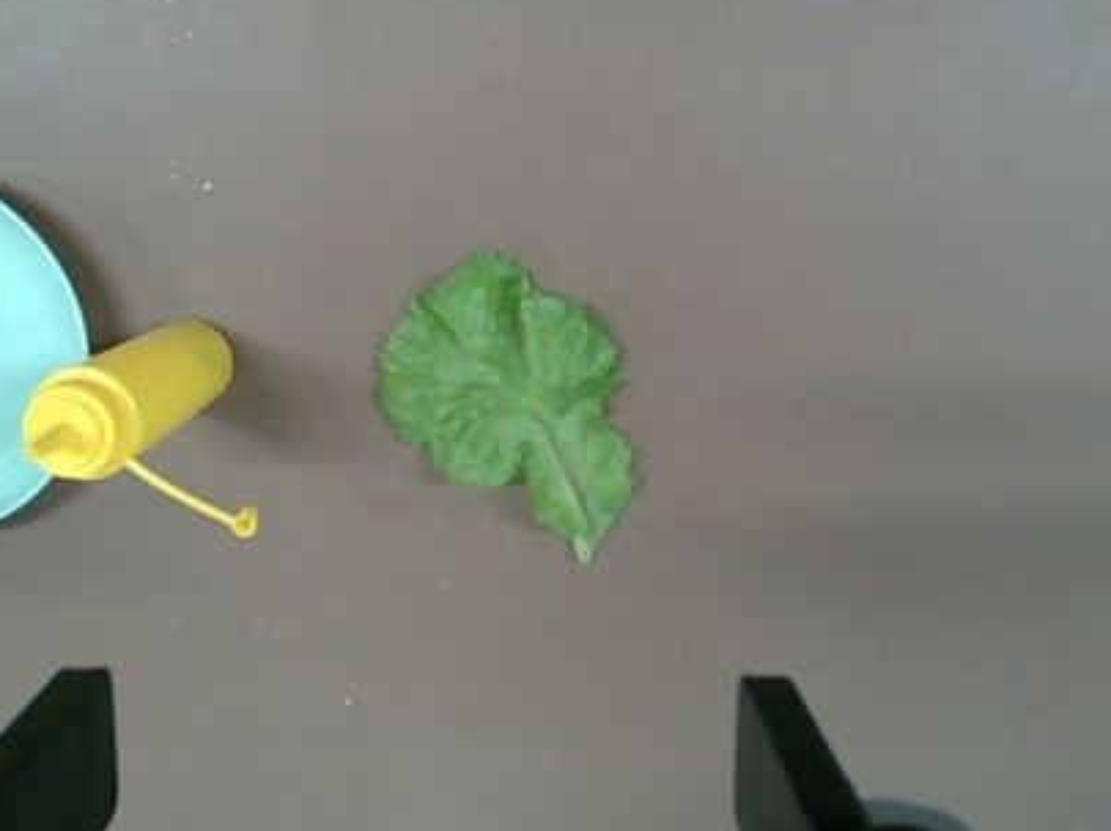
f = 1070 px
Which sideways nudge to the yellow squeeze bottle near (127, 399) is the risky one with the green lettuce leaf nearby, left or right from the camera's view? Answer: Right
To check whether a tray fits between them, you run a ruler from the yellow squeeze bottle near (127, 399) toward the green lettuce leaf. Which way in the picture does it point, left or right? Answer: Right
